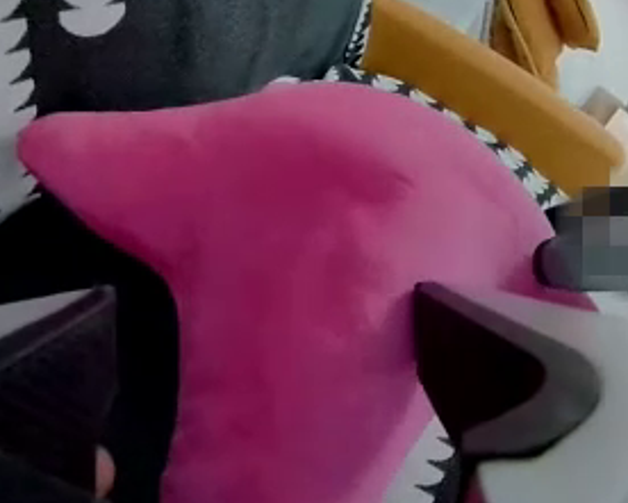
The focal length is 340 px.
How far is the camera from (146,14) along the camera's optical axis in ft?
0.560

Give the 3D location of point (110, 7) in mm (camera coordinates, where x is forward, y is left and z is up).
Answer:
(147, 123, 137)

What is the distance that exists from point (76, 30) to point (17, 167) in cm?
9.3

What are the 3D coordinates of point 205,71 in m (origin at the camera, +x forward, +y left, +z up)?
(0.252, 0.092, 0.148)

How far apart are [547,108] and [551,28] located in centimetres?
82.7

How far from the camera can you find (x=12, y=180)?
0.167m

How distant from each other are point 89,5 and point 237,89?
0.609ft

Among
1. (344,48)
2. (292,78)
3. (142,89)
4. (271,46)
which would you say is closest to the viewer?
(142,89)

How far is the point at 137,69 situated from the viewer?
0.192 metres

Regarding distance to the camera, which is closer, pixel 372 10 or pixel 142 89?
pixel 142 89

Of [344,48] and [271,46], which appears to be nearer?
[271,46]

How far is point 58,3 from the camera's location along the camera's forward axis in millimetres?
119

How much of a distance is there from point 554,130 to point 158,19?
65.4cm

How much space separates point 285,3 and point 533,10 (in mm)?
1144

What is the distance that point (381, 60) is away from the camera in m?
0.564

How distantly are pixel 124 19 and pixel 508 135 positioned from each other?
632 mm

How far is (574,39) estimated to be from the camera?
95.9 centimetres

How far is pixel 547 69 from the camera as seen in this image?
40.11 inches

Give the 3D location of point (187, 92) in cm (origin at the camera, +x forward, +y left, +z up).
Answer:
(24.9, 10.5, 12.6)

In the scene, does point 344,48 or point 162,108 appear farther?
point 344,48

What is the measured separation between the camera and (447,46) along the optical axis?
518mm

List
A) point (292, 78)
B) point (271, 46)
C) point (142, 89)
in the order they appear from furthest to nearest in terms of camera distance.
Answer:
point (292, 78), point (271, 46), point (142, 89)

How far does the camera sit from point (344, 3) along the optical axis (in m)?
0.426
